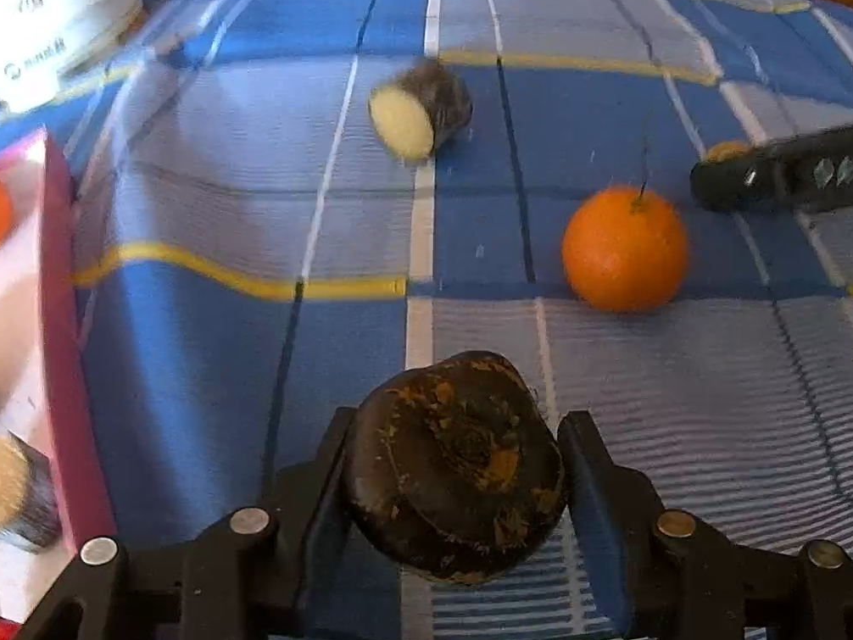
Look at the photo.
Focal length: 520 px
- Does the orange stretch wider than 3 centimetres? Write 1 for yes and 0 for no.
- 1
